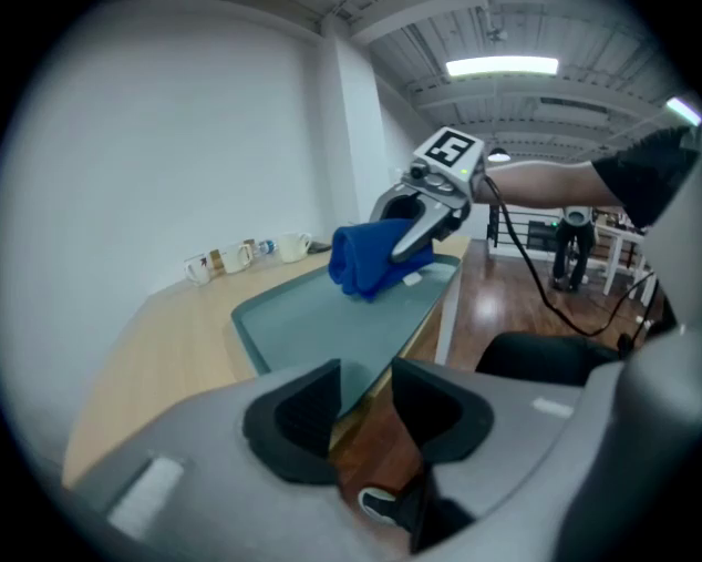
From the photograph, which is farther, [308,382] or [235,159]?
[235,159]

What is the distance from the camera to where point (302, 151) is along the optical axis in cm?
96.4

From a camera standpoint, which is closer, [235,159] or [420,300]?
[420,300]

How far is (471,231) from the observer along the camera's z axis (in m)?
2.732

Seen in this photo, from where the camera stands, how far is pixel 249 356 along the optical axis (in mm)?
132

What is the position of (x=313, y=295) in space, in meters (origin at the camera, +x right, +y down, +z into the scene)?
(-0.059, 0.023, 0.261)

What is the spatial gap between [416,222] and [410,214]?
0.050 meters

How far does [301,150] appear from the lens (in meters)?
0.954

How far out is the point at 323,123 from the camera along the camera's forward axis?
988 millimetres

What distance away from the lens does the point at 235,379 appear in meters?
0.124

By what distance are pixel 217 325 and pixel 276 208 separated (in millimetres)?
929

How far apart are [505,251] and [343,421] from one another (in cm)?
300.5

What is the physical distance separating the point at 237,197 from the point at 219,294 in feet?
2.362

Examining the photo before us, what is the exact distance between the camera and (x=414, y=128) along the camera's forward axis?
78.82 inches

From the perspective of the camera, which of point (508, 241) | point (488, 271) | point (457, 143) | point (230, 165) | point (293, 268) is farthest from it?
point (508, 241)

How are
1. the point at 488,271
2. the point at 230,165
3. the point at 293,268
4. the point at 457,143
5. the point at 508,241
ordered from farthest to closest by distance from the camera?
the point at 508,241 → the point at 488,271 → the point at 230,165 → the point at 293,268 → the point at 457,143

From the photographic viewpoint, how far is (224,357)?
0.498ft

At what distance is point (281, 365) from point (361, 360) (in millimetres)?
74

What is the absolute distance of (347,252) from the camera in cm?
17.4

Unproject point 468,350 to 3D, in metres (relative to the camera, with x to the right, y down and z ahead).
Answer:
(0.684, 0.414, 0.808)

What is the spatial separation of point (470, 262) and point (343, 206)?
185.5 cm

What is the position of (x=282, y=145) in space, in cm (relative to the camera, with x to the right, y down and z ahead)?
(-44.9, -86.8, 85.8)

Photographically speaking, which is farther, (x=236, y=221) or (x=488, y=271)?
(x=488, y=271)
